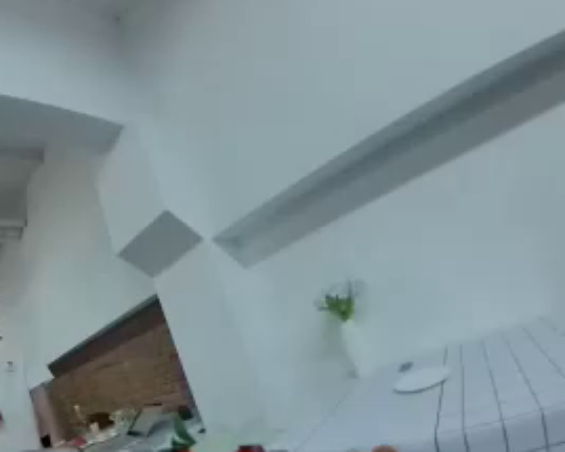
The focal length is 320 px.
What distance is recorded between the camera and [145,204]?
1.22 m

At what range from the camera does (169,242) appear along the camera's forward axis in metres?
1.26

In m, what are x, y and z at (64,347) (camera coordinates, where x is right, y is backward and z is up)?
(-1.672, -1.938, -0.895)

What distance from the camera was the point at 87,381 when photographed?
6.493 feet

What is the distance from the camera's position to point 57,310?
6.574 ft

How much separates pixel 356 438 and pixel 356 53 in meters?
1.11

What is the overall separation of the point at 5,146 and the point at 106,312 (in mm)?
1859

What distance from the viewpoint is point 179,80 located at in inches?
56.39

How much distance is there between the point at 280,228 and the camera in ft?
4.24

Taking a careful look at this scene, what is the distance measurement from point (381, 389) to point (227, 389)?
0.63 meters

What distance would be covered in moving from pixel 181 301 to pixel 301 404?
2.218 ft

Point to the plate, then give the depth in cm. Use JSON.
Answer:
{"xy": [419, 379], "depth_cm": 75.5}

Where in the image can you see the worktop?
(536,387)

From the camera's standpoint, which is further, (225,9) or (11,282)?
(11,282)

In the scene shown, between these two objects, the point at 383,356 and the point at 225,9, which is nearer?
the point at 383,356

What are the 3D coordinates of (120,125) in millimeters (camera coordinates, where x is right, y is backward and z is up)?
(-741, -1379, 505)

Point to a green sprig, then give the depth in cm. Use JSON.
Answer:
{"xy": [341, 307], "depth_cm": 103.8}

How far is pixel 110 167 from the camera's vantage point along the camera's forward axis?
1366 mm

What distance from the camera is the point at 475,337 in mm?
931
